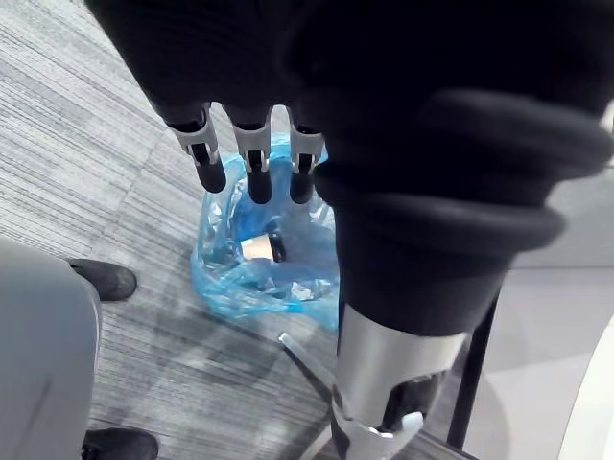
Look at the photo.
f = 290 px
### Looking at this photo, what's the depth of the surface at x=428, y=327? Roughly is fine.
0.07 m

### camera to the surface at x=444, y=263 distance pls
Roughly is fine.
0.06 m

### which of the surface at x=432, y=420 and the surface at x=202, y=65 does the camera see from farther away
the surface at x=432, y=420

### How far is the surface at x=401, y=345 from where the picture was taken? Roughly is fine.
0.07 m

